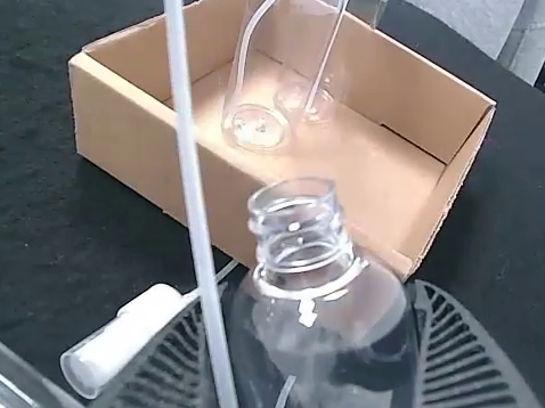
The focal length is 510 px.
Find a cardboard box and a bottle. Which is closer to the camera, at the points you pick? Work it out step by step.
Cardboard box: pixel (398, 147), depth ≈ 31.4 cm
Bottle: pixel (324, 333), depth ≈ 10.3 cm
Depths: 10.3 < 31.4
Closer to the camera: bottle
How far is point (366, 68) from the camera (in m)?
0.299
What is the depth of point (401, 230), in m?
0.272
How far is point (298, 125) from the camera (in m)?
0.296
